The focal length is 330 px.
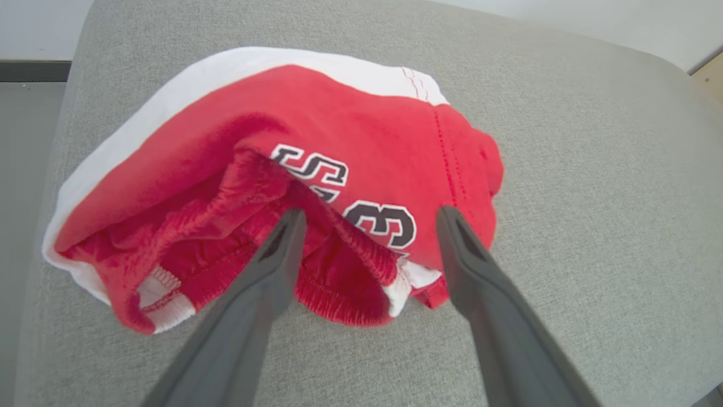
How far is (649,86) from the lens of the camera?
1.308ft

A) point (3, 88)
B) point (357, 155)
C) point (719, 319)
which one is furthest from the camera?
point (3, 88)

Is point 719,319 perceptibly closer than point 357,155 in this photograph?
No

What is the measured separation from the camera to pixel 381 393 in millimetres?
160

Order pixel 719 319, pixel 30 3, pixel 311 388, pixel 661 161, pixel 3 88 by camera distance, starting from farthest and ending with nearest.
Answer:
pixel 3 88, pixel 30 3, pixel 661 161, pixel 719 319, pixel 311 388

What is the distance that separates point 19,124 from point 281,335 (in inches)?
28.81

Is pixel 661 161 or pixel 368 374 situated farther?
pixel 661 161

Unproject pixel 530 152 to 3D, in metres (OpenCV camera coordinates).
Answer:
(0.136, -0.041, 0.270)

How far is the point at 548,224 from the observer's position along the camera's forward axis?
238mm

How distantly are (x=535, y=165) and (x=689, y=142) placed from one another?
0.790 ft

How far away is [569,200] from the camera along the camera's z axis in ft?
0.837

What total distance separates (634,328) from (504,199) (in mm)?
122

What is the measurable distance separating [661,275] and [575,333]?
10.4cm

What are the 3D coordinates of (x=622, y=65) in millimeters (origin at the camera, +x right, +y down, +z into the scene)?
(313, -165, 407)

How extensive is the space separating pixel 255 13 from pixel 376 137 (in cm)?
23.8

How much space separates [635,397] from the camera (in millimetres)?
191

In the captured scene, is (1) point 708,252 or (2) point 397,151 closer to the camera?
(2) point 397,151

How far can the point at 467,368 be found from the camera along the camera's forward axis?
17.6 centimetres

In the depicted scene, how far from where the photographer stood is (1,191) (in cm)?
50.5

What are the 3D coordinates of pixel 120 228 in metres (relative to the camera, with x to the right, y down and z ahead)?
(-0.089, 0.009, 0.120)

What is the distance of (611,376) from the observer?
194mm

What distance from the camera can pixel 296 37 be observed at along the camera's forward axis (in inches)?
11.00

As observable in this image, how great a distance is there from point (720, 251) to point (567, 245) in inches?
6.92
